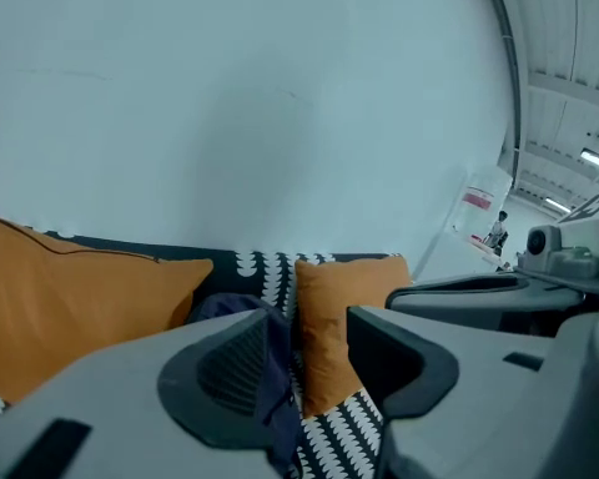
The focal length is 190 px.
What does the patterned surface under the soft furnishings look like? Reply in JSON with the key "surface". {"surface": "dark fabric with a white repeating pattern"}
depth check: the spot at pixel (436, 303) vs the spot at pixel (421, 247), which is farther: the spot at pixel (421, 247)
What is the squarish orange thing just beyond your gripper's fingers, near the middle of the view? It's a cushion.
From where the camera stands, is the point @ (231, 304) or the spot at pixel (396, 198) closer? the point @ (231, 304)
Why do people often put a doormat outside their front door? It lets people wipe their shoes so that less dirt gets carried into the home.
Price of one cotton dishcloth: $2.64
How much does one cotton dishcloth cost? One cotton dishcloth costs $2.64.
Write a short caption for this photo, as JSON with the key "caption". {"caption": "Gripper fingers in front of orange cushions and a dark bundle of fabric by a pale wall"}
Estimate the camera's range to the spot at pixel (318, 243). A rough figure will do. around 59 centimeters
